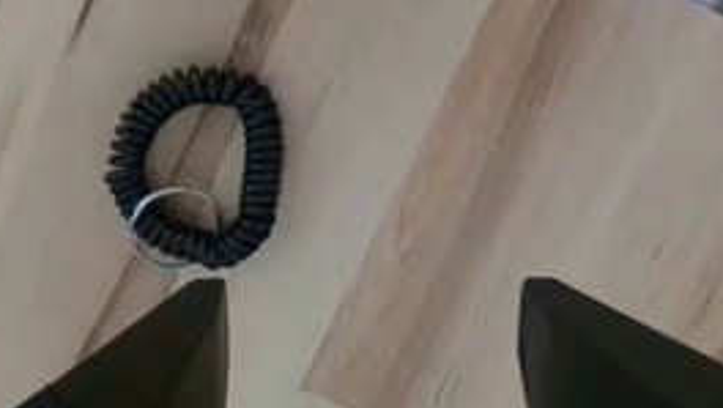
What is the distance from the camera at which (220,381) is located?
3.85 inches

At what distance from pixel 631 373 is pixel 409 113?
5.91 inches

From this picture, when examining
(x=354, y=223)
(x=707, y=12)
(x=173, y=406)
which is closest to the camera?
(x=173, y=406)

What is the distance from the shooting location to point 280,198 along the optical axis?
0.234 metres

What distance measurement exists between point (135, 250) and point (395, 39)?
89 mm

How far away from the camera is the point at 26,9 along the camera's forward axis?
22.2cm

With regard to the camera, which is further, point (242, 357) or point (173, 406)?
point (242, 357)

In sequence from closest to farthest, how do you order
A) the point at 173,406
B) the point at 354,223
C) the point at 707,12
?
the point at 173,406 → the point at 707,12 → the point at 354,223

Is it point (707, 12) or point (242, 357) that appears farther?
point (242, 357)

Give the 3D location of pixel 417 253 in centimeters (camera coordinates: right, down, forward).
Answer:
(1.4, 1.3, 23.6)

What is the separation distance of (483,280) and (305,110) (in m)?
0.065

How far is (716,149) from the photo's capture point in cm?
22.3

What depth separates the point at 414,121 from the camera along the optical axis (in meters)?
0.226

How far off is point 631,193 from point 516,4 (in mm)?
56

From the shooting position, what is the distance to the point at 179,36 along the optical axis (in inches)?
8.75

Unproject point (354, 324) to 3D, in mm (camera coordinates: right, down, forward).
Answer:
(-2, 33, 244)

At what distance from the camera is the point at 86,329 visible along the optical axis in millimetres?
249

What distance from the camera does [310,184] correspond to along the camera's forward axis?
232mm

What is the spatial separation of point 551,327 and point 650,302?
0.497 feet

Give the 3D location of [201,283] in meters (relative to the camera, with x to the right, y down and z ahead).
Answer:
(-0.019, 0.009, 0.105)

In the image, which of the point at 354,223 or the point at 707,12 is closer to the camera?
the point at 707,12

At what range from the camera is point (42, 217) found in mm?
239

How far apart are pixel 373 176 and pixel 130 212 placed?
64 millimetres
